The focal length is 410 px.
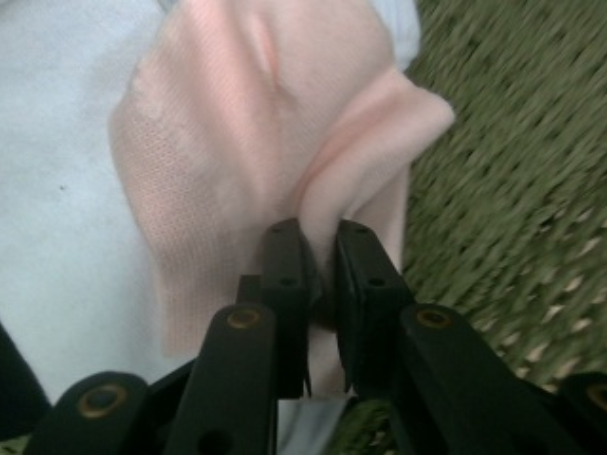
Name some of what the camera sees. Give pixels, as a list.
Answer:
- pink sock (255, 143)

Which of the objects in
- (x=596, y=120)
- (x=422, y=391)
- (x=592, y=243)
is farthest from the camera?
(x=596, y=120)

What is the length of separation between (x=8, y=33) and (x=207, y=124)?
1.93 inches

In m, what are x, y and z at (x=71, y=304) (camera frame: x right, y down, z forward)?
(-0.059, 0.019, 0.100)

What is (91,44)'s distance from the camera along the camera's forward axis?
0.089 metres

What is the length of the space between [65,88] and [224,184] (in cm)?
4.3

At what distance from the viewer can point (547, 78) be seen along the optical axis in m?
0.146

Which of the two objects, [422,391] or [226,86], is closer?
[422,391]

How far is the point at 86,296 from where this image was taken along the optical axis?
0.101m

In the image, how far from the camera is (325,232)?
0.334 ft

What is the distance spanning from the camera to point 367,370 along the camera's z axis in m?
0.081

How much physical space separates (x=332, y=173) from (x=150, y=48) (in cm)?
4.7

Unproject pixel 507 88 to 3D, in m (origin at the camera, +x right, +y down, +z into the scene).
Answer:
(0.069, -0.048, 0.144)

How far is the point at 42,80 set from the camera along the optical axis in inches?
3.49

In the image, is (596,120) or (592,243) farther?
(596,120)

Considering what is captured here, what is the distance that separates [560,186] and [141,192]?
14.5 centimetres

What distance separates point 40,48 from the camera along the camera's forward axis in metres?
0.087

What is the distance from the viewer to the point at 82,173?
95 millimetres
